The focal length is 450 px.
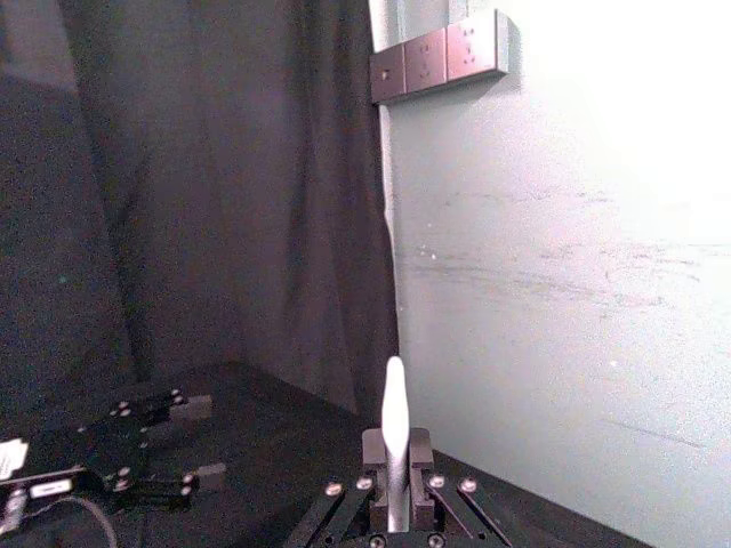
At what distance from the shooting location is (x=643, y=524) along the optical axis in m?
0.664

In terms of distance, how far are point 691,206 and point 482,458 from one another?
1.836 ft

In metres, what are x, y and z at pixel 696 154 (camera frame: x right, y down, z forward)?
(0.412, -0.150, 0.553)

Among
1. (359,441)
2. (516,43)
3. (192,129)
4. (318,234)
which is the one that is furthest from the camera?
(318,234)

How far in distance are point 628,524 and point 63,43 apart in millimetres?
1100

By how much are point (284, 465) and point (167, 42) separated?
667 millimetres

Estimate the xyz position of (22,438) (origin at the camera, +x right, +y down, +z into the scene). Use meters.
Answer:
(-0.250, 0.120, 0.325)

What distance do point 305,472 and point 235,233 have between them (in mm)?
481

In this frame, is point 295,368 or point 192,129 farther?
point 295,368

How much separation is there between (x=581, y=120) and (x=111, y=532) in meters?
0.717

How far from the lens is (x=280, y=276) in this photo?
88.2 centimetres

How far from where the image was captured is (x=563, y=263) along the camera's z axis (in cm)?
69.0

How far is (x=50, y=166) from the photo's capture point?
25.79 inches

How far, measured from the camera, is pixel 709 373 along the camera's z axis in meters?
0.577

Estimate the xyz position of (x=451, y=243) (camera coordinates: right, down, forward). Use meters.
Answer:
(0.161, -0.058, 0.833)

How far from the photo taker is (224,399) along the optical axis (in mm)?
700

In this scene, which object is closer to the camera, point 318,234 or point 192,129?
point 192,129

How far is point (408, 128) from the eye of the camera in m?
0.863

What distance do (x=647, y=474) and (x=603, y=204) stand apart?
0.398 metres

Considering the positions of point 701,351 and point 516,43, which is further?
point 516,43

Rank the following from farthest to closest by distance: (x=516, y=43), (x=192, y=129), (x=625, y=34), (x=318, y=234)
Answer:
(x=318, y=234) → (x=192, y=129) → (x=516, y=43) → (x=625, y=34)

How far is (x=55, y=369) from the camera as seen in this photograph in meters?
0.697

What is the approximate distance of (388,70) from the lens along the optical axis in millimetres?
823
